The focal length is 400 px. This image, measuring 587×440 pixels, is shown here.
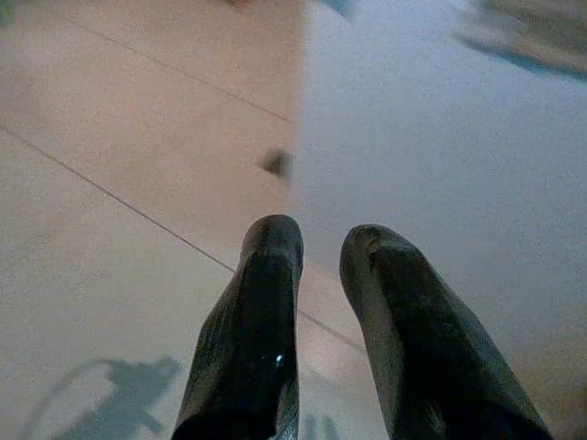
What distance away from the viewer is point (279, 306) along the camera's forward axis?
65 mm

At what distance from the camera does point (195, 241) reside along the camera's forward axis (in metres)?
1.011

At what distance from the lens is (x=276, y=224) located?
0.090m

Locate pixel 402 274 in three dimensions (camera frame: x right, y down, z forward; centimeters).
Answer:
(2.0, 1.0, 7.3)

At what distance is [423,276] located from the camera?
72 millimetres

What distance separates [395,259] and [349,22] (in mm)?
567

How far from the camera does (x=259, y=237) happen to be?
8.5cm

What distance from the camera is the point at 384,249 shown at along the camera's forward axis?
0.081 m

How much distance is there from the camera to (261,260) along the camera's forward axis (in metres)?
0.075

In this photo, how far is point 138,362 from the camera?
811 millimetres

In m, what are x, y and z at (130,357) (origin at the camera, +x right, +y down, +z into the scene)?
(-0.335, 0.283, 0.815)

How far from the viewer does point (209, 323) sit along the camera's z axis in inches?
2.67

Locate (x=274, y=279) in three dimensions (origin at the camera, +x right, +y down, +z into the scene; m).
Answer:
(-0.003, 0.011, 0.070)
